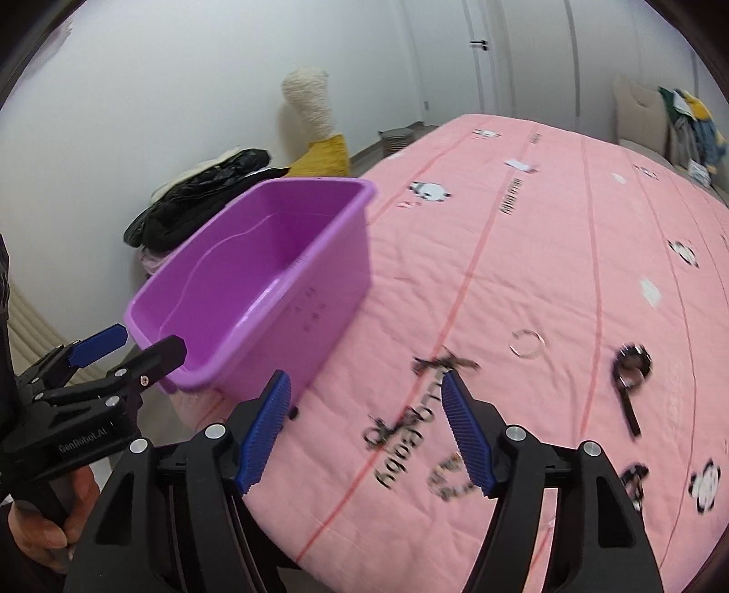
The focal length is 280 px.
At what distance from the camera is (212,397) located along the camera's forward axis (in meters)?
0.396

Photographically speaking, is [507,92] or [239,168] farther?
[507,92]

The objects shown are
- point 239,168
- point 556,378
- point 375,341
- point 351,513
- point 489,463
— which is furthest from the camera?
point 239,168

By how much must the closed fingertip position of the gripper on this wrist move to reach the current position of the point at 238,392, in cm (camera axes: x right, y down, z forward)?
(-13.2, 4.7, 13.0)

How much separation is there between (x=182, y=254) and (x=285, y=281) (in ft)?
0.779

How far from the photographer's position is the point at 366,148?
223.4 centimetres

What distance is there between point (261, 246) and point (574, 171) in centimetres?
94.0

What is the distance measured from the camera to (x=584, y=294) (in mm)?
379

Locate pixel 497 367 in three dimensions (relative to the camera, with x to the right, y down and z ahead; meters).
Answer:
(0.180, 0.077, 0.350)

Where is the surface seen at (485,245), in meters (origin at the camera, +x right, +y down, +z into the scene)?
(0.231, -0.128, 0.498)

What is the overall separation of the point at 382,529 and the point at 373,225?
1.834 ft

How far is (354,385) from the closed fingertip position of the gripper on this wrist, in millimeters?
260

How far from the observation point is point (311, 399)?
1.228 ft

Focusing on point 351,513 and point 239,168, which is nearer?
point 351,513

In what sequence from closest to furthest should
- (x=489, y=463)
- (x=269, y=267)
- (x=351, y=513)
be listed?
1. (x=489, y=463)
2. (x=351, y=513)
3. (x=269, y=267)

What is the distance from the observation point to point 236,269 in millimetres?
460

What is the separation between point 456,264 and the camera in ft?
1.578

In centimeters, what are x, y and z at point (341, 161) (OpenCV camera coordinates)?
(-14.9, -92.8, 155.9)

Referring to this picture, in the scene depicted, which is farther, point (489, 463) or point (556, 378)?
point (556, 378)

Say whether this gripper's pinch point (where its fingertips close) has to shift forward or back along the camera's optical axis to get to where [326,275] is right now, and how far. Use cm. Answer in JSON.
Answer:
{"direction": "forward", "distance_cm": 20.3}

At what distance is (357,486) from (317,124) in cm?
173.4

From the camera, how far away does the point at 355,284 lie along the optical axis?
42.1cm

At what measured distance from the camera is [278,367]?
0.306m

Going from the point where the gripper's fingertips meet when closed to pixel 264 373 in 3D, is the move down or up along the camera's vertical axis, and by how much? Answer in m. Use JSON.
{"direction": "down", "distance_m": 0.031}

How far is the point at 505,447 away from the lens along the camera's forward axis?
0.070m

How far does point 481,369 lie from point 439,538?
0.745 feet

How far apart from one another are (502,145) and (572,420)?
946mm
